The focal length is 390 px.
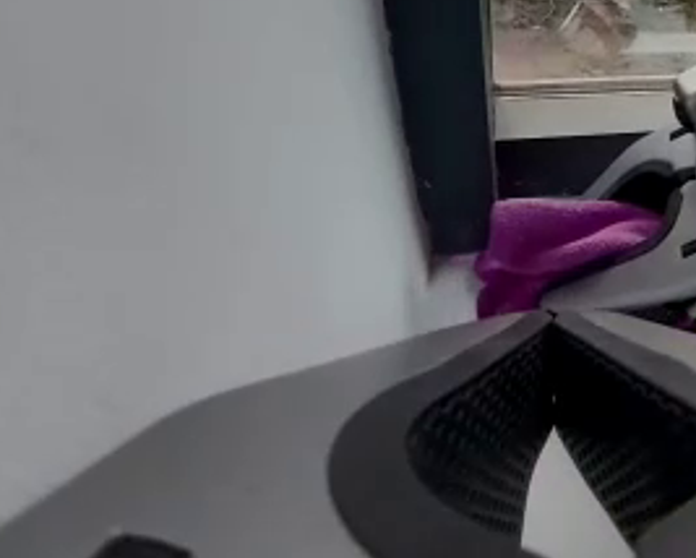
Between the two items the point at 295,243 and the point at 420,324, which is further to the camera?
the point at 420,324

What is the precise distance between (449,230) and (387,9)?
0.132 m

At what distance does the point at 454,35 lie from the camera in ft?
0.477

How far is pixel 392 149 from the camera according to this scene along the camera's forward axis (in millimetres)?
180

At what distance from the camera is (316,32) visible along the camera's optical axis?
0.354 ft

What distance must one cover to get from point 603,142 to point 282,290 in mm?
216

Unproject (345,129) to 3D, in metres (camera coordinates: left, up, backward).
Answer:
(0.003, 0.050, -0.136)

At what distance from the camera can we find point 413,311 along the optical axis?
0.218 m

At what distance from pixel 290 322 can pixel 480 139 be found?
0.130 metres

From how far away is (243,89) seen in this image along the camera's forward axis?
0.281 ft

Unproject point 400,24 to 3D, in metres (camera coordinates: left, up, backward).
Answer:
(-0.014, 0.107, -0.150)

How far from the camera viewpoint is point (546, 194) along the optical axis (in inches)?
9.75

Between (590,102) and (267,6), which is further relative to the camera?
(590,102)

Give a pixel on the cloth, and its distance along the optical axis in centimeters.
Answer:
[561,238], 16.3 centimeters

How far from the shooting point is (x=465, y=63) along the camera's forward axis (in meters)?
0.154

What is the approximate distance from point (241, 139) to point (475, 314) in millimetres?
171

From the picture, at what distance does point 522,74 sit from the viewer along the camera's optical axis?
0.266 meters

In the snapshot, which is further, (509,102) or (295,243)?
(509,102)
